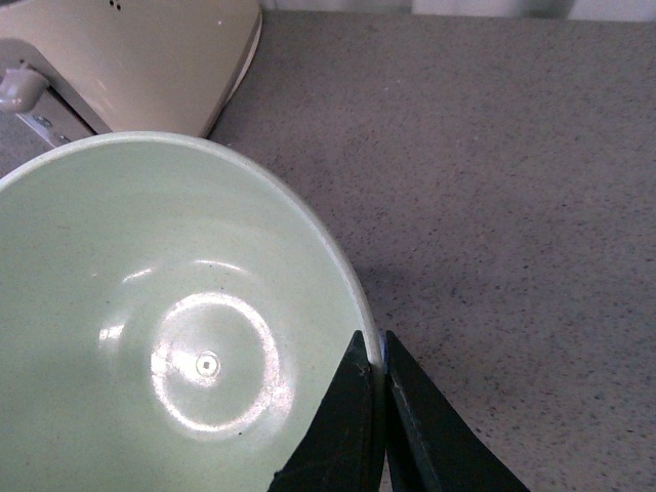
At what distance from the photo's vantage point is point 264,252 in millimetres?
136

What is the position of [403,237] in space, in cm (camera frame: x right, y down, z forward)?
(5.6, -1.0, 30.4)

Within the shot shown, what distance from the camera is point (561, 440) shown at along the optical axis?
23.0cm

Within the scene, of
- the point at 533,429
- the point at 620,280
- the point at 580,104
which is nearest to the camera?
the point at 533,429

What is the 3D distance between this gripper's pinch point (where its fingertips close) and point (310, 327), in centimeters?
3.7

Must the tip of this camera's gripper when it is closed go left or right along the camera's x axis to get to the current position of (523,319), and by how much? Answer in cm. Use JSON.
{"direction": "right", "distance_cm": 11.8}

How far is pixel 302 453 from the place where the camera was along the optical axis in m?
0.063

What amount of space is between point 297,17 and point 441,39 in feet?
0.522

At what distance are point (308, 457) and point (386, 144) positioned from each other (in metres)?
0.313

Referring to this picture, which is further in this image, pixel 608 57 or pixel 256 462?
pixel 608 57

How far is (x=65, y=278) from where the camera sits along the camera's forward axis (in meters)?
0.141

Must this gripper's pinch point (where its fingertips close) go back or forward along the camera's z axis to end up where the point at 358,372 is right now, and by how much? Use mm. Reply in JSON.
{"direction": "back", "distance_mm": 18}

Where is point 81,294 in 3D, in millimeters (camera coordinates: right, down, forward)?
(-89, 16, 146)

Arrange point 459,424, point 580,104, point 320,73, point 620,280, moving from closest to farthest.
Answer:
point 459,424 < point 620,280 < point 580,104 < point 320,73

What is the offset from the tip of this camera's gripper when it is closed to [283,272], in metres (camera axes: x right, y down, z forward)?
(-0.023, -0.015, 0.035)

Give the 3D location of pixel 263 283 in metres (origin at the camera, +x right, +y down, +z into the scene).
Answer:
(-0.023, 0.011, 0.143)

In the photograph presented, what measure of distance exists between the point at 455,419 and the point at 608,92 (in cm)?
36.6

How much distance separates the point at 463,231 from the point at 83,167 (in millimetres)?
250

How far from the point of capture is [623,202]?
28.6 centimetres

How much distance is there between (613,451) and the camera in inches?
8.82

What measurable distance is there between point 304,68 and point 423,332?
28.5 cm

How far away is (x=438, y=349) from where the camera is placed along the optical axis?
26.4cm

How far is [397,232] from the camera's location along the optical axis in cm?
30.7

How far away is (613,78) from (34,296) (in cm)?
41.9

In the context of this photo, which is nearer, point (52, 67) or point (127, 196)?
point (127, 196)

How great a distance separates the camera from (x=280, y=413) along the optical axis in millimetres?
140

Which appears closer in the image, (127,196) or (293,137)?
(127,196)
